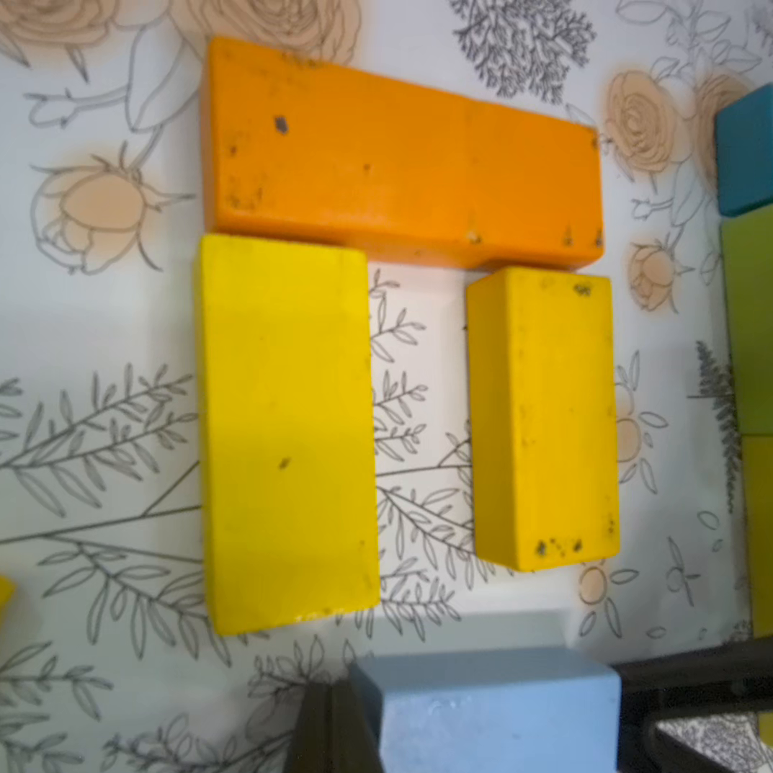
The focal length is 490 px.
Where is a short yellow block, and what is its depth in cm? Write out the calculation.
Position in the image: (545, 418)
Opposite edges: (470, 422), (616, 416)
Span in pixels = √((616 - 470)² + (422 - 416)²) = 146 px
Physical span ≈ 3.2 cm
Distance = focal length · physical span / span in pixels = 490 · 3.2 / 146 = 10.7 cm
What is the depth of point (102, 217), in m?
0.085
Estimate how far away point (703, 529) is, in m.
0.141
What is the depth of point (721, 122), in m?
0.144
